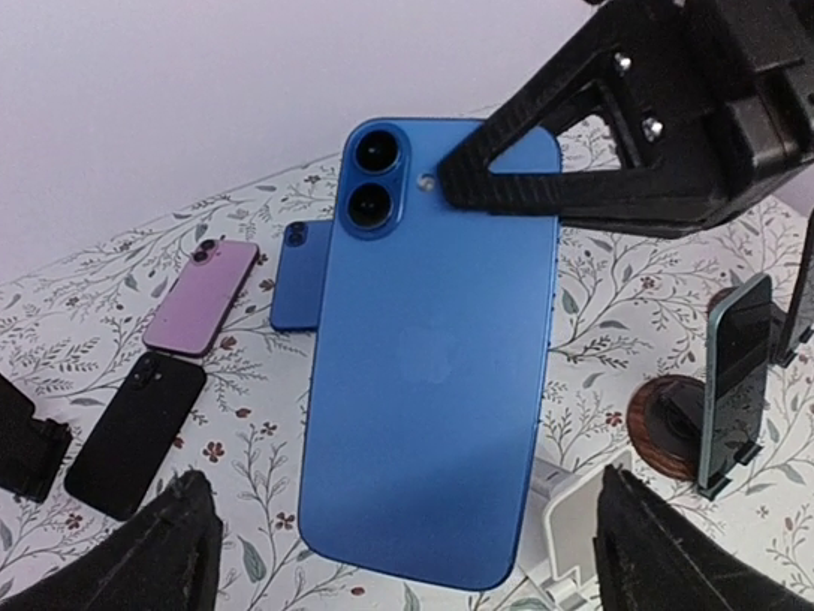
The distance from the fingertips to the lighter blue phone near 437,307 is 6.5 centimeters.
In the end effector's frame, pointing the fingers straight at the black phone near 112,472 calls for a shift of 22.0 centimeters left and 20.3 centimeters down.
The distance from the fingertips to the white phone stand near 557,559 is 19.4 centimeters.
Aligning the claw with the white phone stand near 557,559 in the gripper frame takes 8.0 centimeters right and 16.2 centimeters down.
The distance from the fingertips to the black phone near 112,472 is 33.3 centimeters.
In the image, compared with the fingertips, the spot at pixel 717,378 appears higher.
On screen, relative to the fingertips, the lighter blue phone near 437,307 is higher.
